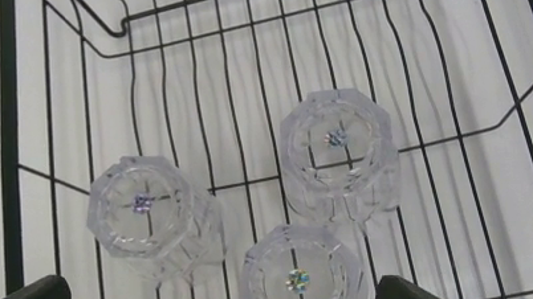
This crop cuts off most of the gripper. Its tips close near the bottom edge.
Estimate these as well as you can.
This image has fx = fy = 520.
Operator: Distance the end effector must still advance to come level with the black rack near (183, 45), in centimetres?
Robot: 32.4 cm.
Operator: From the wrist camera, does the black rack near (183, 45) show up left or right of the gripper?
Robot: Left.
